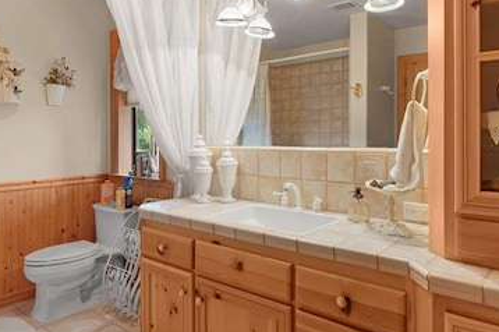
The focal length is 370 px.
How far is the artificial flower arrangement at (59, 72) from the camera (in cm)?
299.2
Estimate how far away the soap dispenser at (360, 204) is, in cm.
169.0
